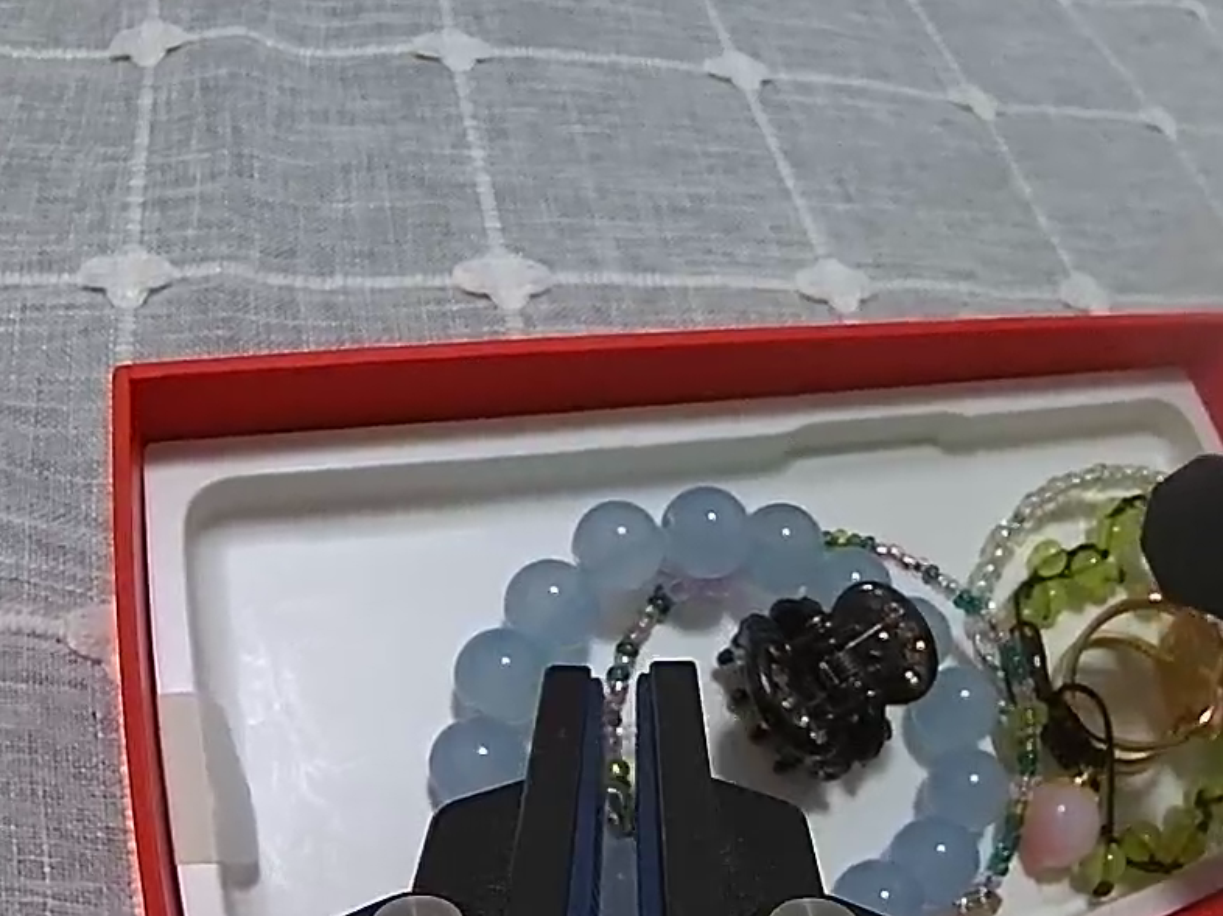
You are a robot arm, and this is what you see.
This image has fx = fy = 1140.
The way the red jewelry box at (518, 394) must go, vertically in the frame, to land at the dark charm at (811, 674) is down.
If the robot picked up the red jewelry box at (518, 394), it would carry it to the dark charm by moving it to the right in the frame.
